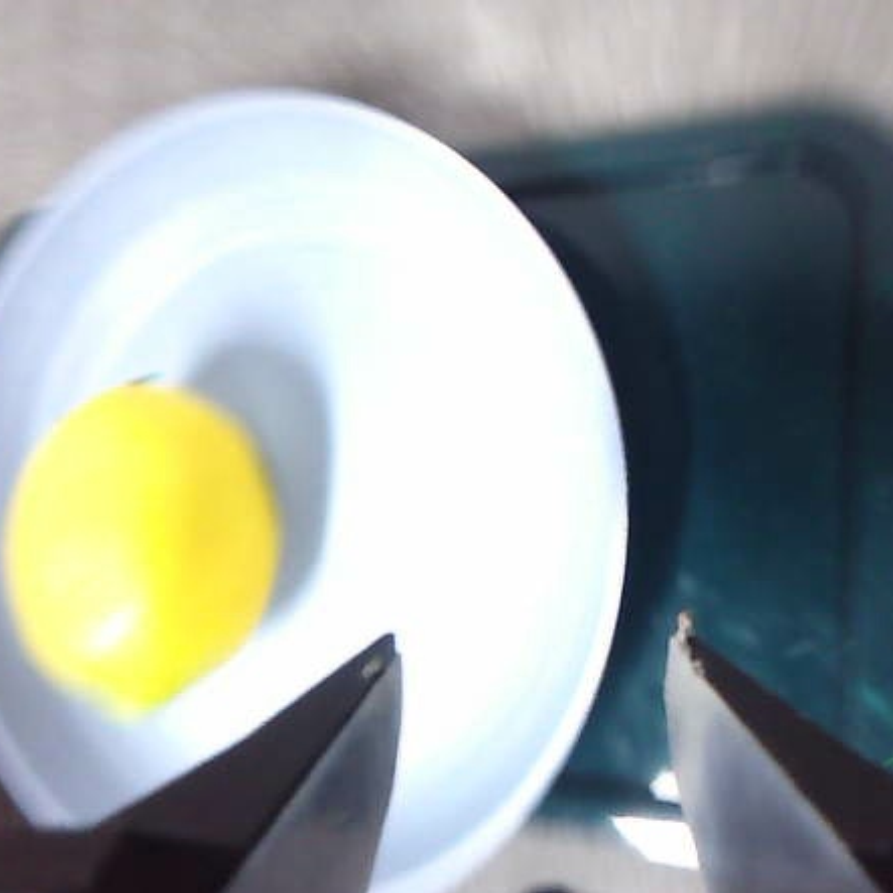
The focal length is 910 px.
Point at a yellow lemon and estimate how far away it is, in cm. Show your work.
Pixel: (140, 547)
Edge pixels: (53, 427), (222, 660)
Size in the image = √((222 − 53)² + (660 − 427)²) = 288 px
Actual size ≈ 6.4 cm
Depth = focal length × actual size / size in the image = 910 × 6.4 / 288 = 20.2 cm
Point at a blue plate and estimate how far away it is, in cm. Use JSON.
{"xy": [462, 404], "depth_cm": 21.6}
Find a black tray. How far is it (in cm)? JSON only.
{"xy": [783, 404], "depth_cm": 19.8}
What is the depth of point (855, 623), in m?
0.19
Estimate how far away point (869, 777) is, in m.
0.09
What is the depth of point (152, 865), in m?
0.06
